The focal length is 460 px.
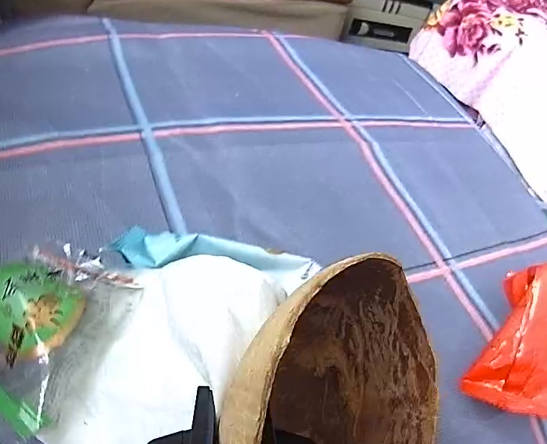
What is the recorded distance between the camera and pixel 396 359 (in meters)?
0.15

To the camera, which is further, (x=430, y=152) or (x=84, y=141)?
(x=430, y=152)

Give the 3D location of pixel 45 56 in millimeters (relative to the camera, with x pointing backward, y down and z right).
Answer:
(-369, -159, -203)

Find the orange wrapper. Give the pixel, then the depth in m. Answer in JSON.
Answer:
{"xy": [538, 354], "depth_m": 0.196}

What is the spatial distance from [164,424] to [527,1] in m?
0.91

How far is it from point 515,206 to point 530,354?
0.22 meters

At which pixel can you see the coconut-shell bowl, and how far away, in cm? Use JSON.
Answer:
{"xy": [354, 370], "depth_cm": 15.2}

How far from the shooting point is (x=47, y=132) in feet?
0.98

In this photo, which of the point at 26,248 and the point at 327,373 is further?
the point at 26,248

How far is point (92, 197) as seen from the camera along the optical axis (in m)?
0.27

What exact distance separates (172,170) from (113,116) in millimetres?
75

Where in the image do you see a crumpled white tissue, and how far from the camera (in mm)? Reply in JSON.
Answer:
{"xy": [158, 354], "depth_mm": 141}

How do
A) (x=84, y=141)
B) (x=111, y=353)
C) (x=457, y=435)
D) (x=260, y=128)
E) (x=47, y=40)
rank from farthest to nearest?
(x=47, y=40)
(x=260, y=128)
(x=84, y=141)
(x=457, y=435)
(x=111, y=353)

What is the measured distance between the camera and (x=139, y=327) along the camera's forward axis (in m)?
0.15

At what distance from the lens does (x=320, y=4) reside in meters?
1.06

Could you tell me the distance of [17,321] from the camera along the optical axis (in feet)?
0.51

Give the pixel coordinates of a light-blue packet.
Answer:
(158,247)

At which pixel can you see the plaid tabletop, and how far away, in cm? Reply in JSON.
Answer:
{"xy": [241, 137], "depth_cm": 34.2}

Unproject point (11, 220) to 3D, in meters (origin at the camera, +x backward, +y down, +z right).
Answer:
(-0.243, -0.005, -0.154)

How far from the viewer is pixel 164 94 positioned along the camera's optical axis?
0.36 metres

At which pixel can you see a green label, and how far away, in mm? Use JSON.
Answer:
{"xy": [23, 317], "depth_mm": 155}

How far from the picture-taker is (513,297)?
221 millimetres

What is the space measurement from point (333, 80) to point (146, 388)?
37.4 centimetres
